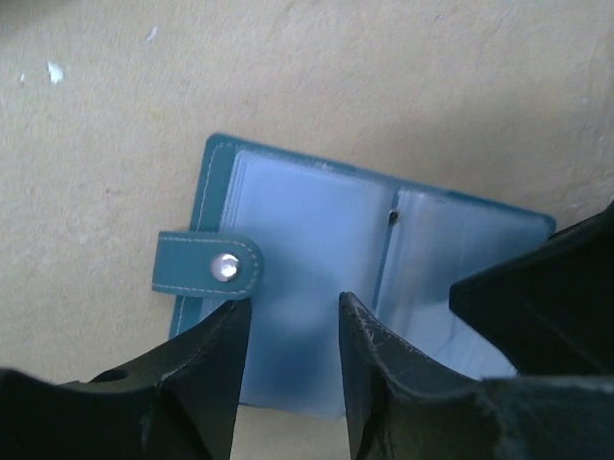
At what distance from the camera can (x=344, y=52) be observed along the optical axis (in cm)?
16.0

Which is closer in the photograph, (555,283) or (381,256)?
(555,283)

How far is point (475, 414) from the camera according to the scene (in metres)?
0.035

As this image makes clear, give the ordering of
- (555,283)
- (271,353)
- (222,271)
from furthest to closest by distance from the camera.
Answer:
(271,353)
(222,271)
(555,283)

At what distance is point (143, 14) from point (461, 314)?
164mm

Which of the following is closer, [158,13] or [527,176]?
[158,13]

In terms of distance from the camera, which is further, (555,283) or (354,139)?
(354,139)

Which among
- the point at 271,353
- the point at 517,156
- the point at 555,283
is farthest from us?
the point at 517,156

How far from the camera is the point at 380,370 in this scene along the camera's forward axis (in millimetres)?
75

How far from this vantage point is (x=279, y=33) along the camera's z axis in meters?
0.155

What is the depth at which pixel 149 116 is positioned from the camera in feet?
0.487

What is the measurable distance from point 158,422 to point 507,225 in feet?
0.508

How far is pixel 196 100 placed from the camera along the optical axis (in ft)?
0.496

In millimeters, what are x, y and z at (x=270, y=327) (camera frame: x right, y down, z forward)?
(-14, 38, 151)

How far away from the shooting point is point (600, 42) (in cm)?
17.9

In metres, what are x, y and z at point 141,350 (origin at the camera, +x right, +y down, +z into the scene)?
(-0.065, 0.047, 0.152)

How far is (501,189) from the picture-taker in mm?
174

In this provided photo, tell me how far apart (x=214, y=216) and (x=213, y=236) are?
17 millimetres

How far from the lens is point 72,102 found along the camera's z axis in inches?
5.67

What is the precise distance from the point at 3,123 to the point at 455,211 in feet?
0.570

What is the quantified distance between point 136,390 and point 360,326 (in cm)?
6.1

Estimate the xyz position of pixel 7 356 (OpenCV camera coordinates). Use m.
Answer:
(-0.111, 0.047, 0.144)

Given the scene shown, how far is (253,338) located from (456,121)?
0.125 m
